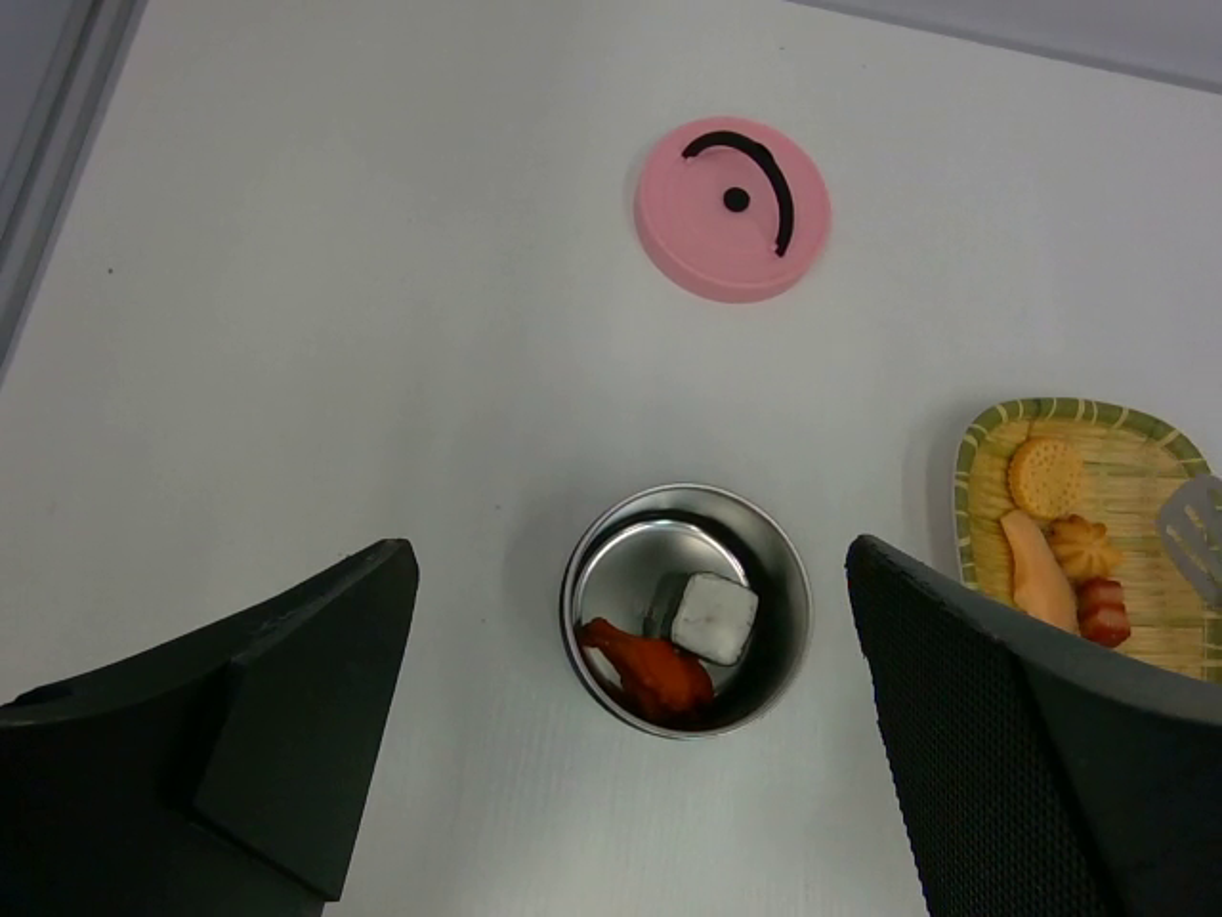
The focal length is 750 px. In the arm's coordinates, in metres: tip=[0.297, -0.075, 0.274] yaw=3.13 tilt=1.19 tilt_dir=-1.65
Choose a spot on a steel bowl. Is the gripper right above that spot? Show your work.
Steel bowl: pixel (669, 533)
Where the gripper would land: (559, 642)
Offset right in the image ≈ 0.059 m
Offset up in the image ≈ 0.061 m
Image right, in the arm's axes = (cos(yaw), sin(yaw)) = (cos(3.13), sin(3.13)) = (-1.000, 0.012)
Image up, in the arm's axes = (-sin(yaw), cos(yaw)) = (-0.012, -1.000)
Move = offset right * image right + offset up * image up = 0.059 * (-1.000, 0.012) + 0.061 * (-0.012, -1.000) = (-0.060, -0.060) m
Goal = tip + move = (0.297, -0.075) + (-0.060, -0.060) = (0.237, -0.135) m
Length of the move = sqrt((-0.060)^2 + (-0.060)^2) = 0.085 m
Lined up (within 0.02 m)? 0.085 >= 0.02, so no
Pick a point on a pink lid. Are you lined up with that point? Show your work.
Pink lid: pixel (732, 199)
Where the gripper would land: (559, 642)
Offset right in the image ≈ 0.100 m
Offset up in the image ≈ 0.267 m
Image right, in the arm's axes = (cos(yaw), sin(yaw)) = (cos(3.13), sin(3.13)) = (-1.000, 0.012)
Image up, in the arm's axes = (-sin(yaw), cos(yaw)) = (-0.012, -1.000)
Move = offset right * image right + offset up * image up = 0.100 * (-1.000, 0.012) + 0.267 * (-0.012, -1.000) = (-0.103, -0.266) m
Goal = tip + move = (0.297, -0.075) + (-0.103, -0.266) = (0.194, -0.341) m
Length of the move = sqrt((-0.103)^2 + (-0.266)^2) = 0.285 m
Lined up (within 0.02 m)? 0.285 >= 0.02, so no
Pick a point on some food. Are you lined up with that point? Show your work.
Food: pixel (1045, 467)
Where the gripper would land: (559, 642)
Offset right in the image ≈ 0.281 m
Offset up in the image ≈ 0.102 m
Image right, in the arm's axes = (cos(yaw), sin(yaw)) = (cos(3.13), sin(3.13)) = (-1.000, 0.012)
Image up, in the arm's axes = (-sin(yaw), cos(yaw)) = (-0.012, -1.000)
Move = offset right * image right + offset up * image up = 0.281 * (-1.000, 0.012) + 0.102 * (-0.012, -1.000) = (-0.282, -0.099) m
Goal = tip + move = (0.297, -0.075) + (-0.282, -0.099) = (0.015, -0.174) m
Length of the move = sqrt((-0.282)^2 + (-0.099)^2) = 0.299 m
Lined up (within 0.02 m)? 0.299 >= 0.02, so no
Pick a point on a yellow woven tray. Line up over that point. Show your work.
Yellow woven tray: pixel (1138, 457)
Where the gripper would land: (559, 642)
Offset right in the image ≈ 0.346 m
Offset up in the image ≈ 0.111 m
Image right, in the arm's axes = (cos(yaw), sin(yaw)) = (cos(3.13), sin(3.13)) = (-1.000, 0.012)
Image up, in the arm's axes = (-sin(yaw), cos(yaw)) = (-0.012, -1.000)
Move = offset right * image right + offset up * image up = 0.346 * (-1.000, 0.012) + 0.111 * (-0.012, -1.000) = (-0.347, -0.107) m
Goal = tip + move = (0.297, -0.075) + (-0.347, -0.107) = (-0.050, -0.182) m
Length of the move = sqrt((-0.347)^2 + (-0.107)^2) = 0.363 m
Already lined up (within 0.02 m)? 0.363 >= 0.02, so no
